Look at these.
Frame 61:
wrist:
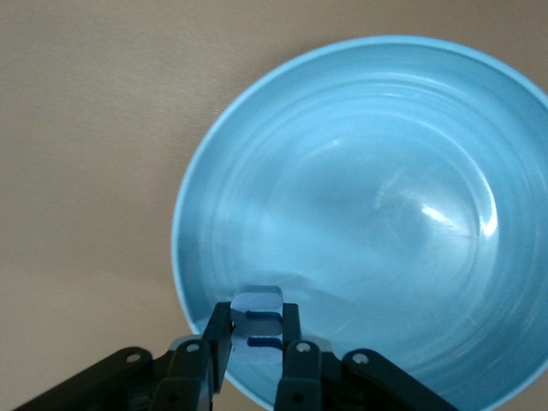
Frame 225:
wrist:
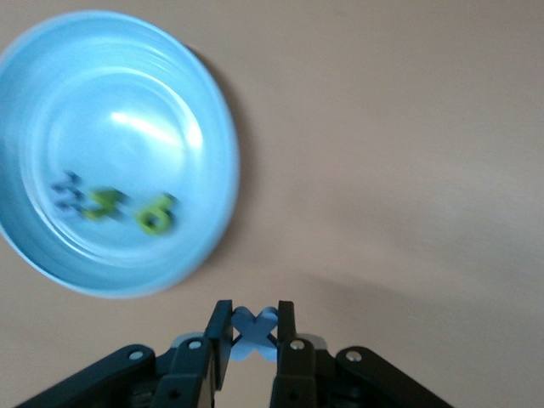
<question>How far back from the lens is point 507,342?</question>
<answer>~24.1 centimeters</answer>
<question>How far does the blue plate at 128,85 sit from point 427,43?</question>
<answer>~21.5 centimeters</answer>
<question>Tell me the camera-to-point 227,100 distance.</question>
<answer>~24.2 centimeters</answer>
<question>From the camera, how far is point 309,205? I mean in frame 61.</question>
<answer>~17.5 centimeters</answer>
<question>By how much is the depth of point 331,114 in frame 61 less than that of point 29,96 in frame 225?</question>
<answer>8.7 centimeters</answer>
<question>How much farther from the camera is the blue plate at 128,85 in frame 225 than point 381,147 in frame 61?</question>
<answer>7.6 centimeters</answer>
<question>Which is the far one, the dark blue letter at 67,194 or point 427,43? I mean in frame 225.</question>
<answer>the dark blue letter at 67,194</answer>
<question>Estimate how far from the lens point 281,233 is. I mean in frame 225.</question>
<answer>~25.0 centimeters</answer>
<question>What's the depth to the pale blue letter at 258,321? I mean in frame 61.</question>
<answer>~14.6 centimeters</answer>
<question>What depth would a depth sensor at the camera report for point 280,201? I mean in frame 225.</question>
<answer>~24.7 centimeters</answer>
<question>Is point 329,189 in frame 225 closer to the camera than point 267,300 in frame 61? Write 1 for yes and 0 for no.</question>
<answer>0</answer>
